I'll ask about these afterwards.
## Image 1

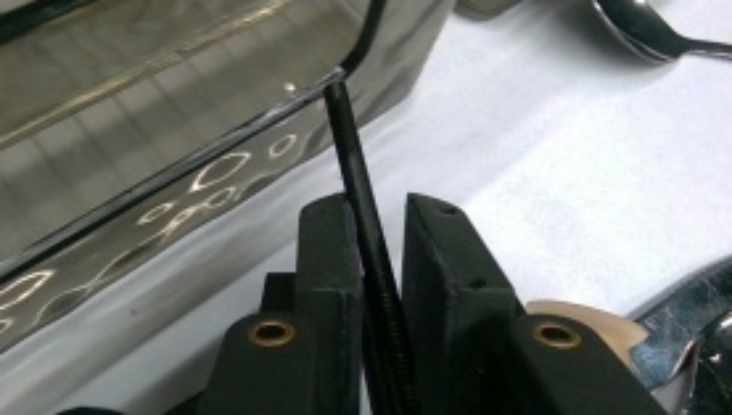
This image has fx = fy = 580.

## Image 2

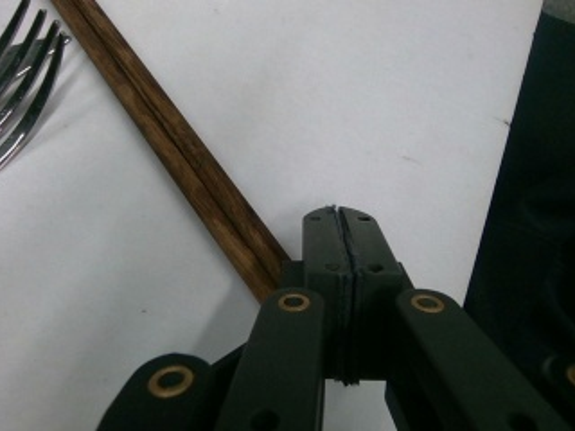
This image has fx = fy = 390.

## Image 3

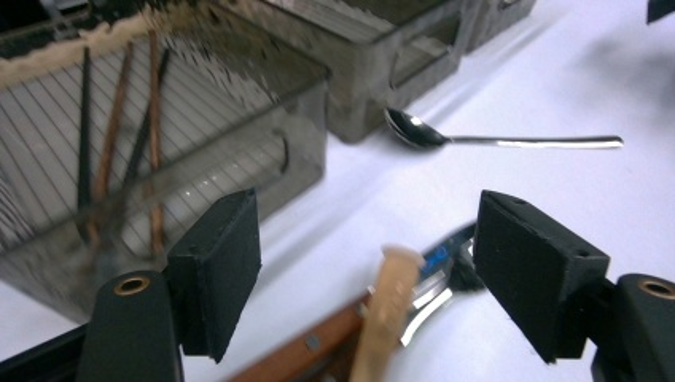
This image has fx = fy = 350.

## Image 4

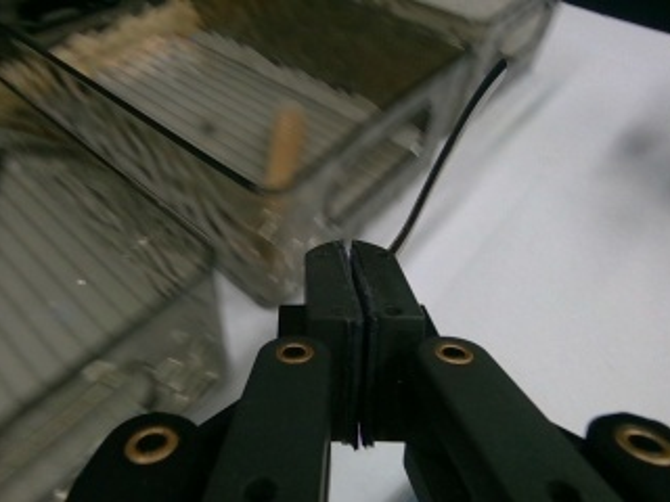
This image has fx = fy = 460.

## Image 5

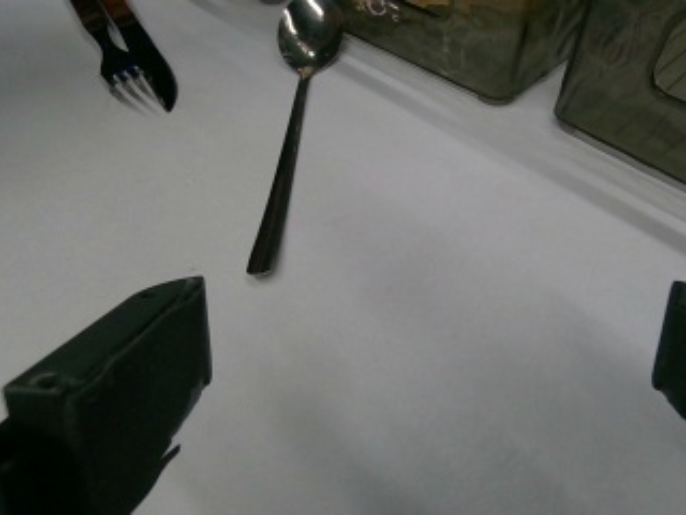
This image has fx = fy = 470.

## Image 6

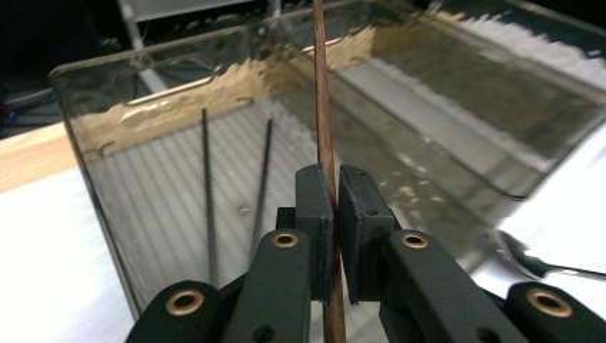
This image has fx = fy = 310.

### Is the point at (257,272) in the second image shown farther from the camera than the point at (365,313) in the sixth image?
Nope.

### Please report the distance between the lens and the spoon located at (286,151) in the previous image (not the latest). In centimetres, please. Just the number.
21.2

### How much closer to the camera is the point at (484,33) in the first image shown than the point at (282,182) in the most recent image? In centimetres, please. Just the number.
8.4

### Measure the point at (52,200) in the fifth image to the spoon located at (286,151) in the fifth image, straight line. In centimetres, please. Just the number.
10.2

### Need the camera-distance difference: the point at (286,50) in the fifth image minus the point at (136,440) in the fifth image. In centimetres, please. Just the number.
18.7

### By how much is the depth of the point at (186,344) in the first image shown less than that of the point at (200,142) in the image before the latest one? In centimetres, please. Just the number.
10.7

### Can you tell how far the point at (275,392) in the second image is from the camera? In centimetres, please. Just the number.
5.2

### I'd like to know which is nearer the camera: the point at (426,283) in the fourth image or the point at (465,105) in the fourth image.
point at (426,283) in the fourth image

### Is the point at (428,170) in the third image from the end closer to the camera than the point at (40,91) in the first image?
Nope.

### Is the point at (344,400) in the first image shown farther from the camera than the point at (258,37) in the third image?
Nope.

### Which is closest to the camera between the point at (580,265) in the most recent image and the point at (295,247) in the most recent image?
point at (295,247) in the most recent image

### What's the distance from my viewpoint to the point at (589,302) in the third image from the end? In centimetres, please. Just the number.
23.5

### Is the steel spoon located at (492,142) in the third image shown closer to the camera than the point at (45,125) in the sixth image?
Yep.

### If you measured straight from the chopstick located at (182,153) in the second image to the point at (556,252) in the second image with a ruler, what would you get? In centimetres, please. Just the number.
20.9

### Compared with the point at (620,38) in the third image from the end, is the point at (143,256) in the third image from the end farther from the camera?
Nope.

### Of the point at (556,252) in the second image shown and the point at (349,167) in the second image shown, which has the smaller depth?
point at (349,167) in the second image shown

